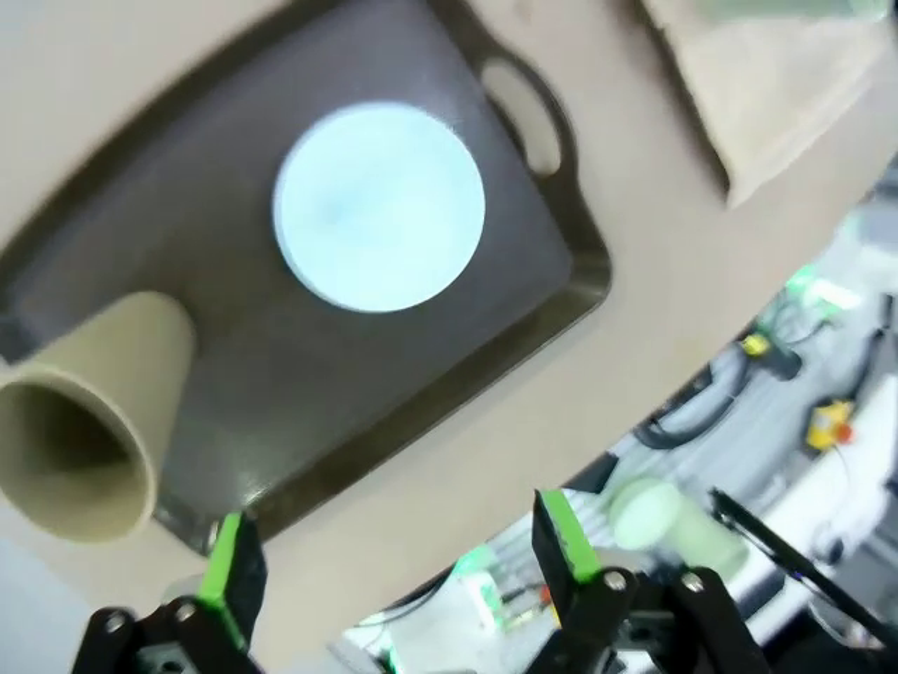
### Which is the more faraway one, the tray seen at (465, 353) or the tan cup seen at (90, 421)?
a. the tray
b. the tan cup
a

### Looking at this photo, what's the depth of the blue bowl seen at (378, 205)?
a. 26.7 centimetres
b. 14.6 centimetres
a

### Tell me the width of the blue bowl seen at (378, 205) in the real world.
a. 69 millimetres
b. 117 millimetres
b

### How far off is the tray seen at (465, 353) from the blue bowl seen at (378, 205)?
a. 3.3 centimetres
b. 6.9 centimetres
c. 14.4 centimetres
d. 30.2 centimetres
c

